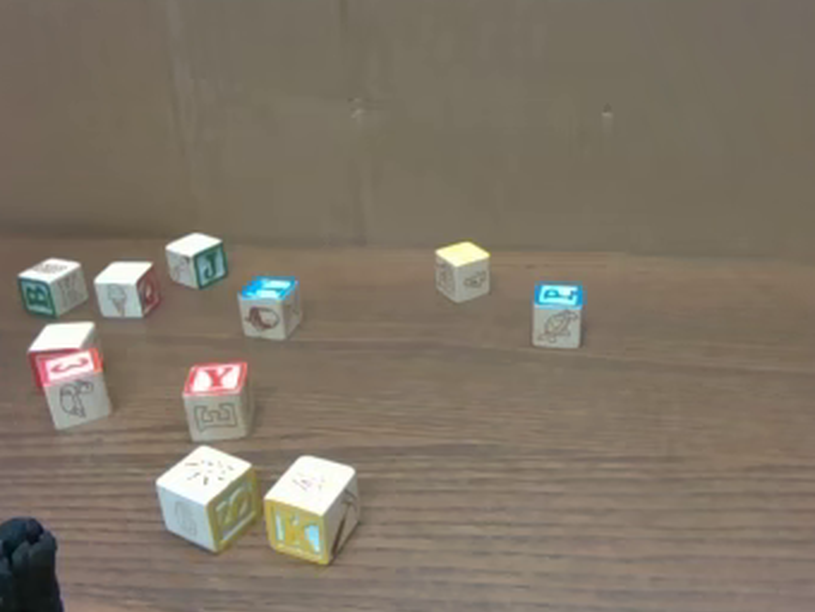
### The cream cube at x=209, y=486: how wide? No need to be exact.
0.04 metres

